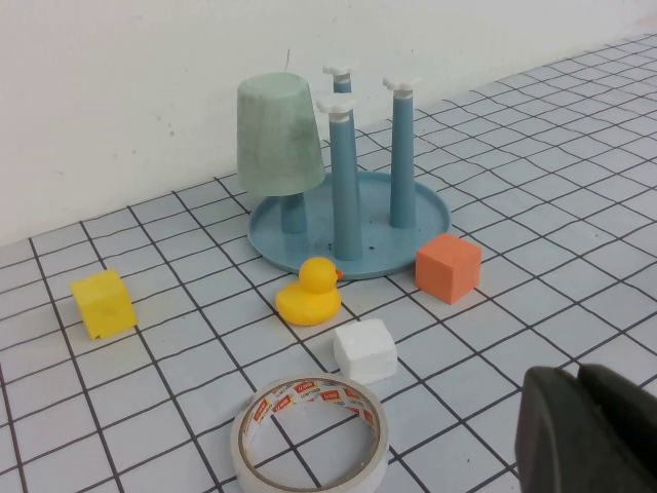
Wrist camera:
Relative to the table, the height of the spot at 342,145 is 0.111 m.
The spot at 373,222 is 0.000 m above the table.
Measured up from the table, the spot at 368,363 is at 0.022 m.
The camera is 0.308 m above the table.
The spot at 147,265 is 0.000 m above the table.
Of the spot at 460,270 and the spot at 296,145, the spot at 296,145 is higher.
